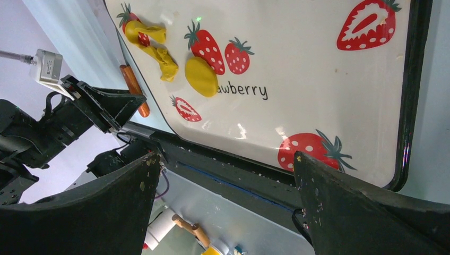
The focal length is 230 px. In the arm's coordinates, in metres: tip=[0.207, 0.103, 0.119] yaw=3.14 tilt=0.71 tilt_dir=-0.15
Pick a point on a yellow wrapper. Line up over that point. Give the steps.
Yellow wrapper: at (167, 67)
Spot straight below the gripper: (301, 84)
Gap right in the picture ~ -0.188 m
Gap up in the picture ~ -0.047 m, ignoring height (the point only appears above the landing spot because of the viewpoint)
Picture right, in the arm's axes = (cos(yaw), sin(yaw)) = (cos(3.14), sin(3.14)) = (-1.000, 0.002)
Picture up, in the arm's axes = (-sin(yaw), cos(yaw)) = (-0.002, -1.000)
Move = gap right * picture right + gap up * picture up = -0.188 * (-1.000, 0.002) + (-0.047) * (-0.002, -1.000) = (0.188, 0.047) m
Goal = tip + move = (0.207, 0.103) + (0.188, 0.047) = (0.395, 0.150) m
Distance to move = sqrt(0.188**2 + 0.047**2) = 0.194 m
Lined up before moving (within 0.02 m)? 0.194 >= 0.02, so no
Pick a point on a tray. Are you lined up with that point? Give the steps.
Tray: at (329, 69)
Spot straight below the gripper: (301, 84)
Gap right in the picture ~ 0.019 m
Gap up in the picture ~ 0.023 m
Picture right, in the arm's axes = (cos(yaw), sin(yaw)) = (cos(3.14), sin(3.14)) = (-1.000, 0.002)
Picture up, in the arm's axes = (-sin(yaw), cos(yaw)) = (-0.002, -1.000)
Move = gap right * picture right + gap up * picture up = 0.019 * (-1.000, 0.002) + 0.023 * (-0.002, -1.000) = (-0.019, -0.023) m
Goal = tip + move = (0.207, 0.103) + (-0.019, -0.023) = (0.188, 0.080) m
Distance to move = sqrt((-0.019)**2 + (-0.023)**2) = 0.030 m
Lined up (within 0.02 m)? 0.030 >= 0.02, so no
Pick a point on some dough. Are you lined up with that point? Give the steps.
Dough: at (152, 45)
Spot straight below the gripper: (301, 84)
Gap right in the picture ~ -0.224 m
Gap up in the picture ~ -0.028 m, ignoring height (the point only appears above the landing spot because of the viewpoint)
Picture right, in the arm's axes = (cos(yaw), sin(yaw)) = (cos(3.14), sin(3.14)) = (-1.000, 0.002)
Picture up, in the arm's axes = (-sin(yaw), cos(yaw)) = (-0.002, -1.000)
Move = gap right * picture right + gap up * picture up = -0.224 * (-1.000, 0.002) + (-0.028) * (-0.002, -1.000) = (0.224, 0.028) m
Goal = tip + move = (0.207, 0.103) + (0.224, 0.028) = (0.431, 0.131) m
Distance to move = sqrt(0.224**2 + 0.028**2) = 0.226 m
Lined up (within 0.02 m)? 0.226 >= 0.02, so no
